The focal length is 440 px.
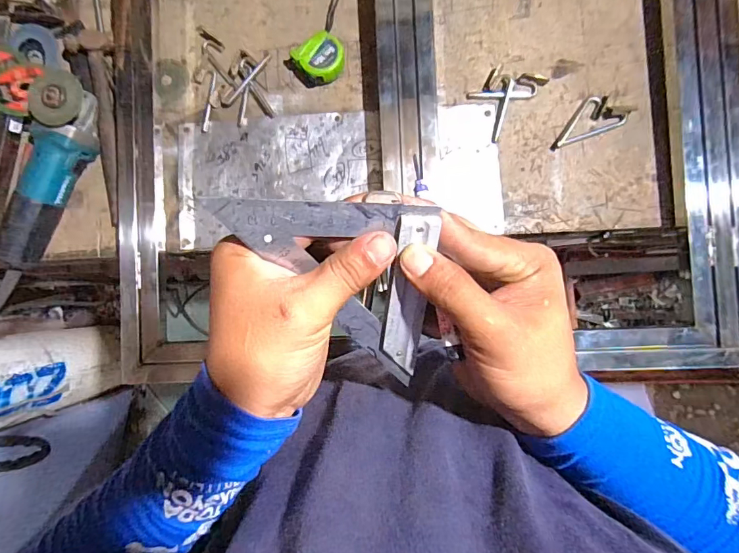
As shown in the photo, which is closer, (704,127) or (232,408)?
(232,408)

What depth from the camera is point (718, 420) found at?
1.46 m

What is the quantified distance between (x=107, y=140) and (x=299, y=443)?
1.847 ft

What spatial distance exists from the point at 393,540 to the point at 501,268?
14.8 cm

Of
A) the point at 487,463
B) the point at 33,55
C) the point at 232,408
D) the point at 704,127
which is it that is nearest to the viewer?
the point at 232,408

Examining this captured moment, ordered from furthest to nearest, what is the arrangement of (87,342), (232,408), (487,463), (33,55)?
(87,342), (33,55), (487,463), (232,408)

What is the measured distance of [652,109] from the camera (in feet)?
2.03

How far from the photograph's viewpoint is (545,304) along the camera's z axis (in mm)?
240

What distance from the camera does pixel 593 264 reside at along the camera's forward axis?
125.8 centimetres

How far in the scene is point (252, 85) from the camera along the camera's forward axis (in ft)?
2.06

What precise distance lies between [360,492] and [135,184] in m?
0.53

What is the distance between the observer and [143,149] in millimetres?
588

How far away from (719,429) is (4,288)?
6.297 ft

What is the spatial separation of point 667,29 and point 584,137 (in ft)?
0.53

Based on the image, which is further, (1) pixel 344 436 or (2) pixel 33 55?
(2) pixel 33 55

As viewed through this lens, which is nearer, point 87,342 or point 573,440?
point 573,440

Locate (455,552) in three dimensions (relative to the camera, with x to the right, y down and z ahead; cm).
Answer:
(3.9, 12.6, 20.6)

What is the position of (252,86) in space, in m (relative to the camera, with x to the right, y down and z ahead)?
(-0.174, -0.281, 0.629)

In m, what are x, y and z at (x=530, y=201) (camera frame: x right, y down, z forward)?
(0.227, -0.108, 0.629)

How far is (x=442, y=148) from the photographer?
2.084 ft

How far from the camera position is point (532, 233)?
62.9cm

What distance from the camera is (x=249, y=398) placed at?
220mm

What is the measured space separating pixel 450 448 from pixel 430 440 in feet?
0.04
